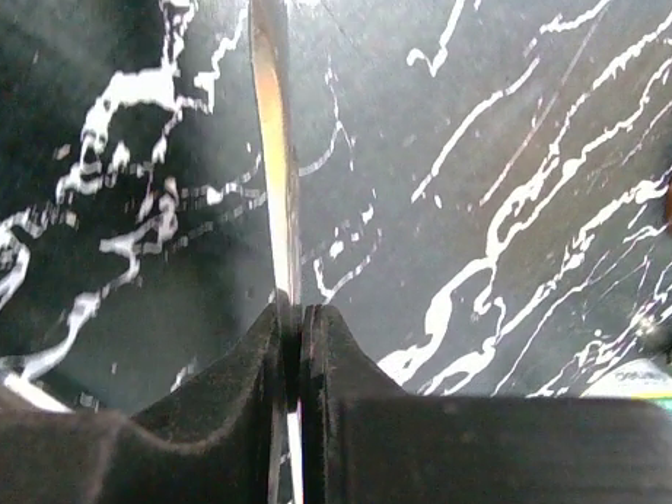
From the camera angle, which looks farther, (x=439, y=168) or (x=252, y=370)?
(x=439, y=168)

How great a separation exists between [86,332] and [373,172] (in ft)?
0.285

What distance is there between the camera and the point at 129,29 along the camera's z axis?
11.0 cm

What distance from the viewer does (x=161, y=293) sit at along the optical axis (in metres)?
0.149

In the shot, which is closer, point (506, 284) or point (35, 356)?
point (35, 356)

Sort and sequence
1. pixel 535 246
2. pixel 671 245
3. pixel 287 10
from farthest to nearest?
pixel 671 245
pixel 535 246
pixel 287 10

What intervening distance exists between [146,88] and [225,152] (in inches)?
0.94

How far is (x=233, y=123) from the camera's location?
13.1cm

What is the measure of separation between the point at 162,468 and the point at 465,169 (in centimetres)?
15.1

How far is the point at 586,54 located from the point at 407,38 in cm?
6.8

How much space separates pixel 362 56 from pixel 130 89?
5.5cm

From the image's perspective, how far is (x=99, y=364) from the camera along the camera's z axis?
0.499 feet

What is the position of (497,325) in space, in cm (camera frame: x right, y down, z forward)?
(6.7, 3.1, 24.0)

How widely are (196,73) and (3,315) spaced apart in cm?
7.1

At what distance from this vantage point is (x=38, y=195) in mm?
119

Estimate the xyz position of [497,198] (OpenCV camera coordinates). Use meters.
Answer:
(0.054, -0.018, 0.193)

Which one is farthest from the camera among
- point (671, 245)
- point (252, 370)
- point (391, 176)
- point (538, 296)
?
point (671, 245)

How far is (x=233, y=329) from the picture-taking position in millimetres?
169

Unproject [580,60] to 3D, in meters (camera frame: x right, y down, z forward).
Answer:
(0.075, -0.058, 0.174)

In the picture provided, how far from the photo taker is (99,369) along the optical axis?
6.01 inches

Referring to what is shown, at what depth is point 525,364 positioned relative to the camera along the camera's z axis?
0.897 ft

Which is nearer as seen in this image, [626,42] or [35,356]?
[35,356]

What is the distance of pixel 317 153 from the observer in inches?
5.79
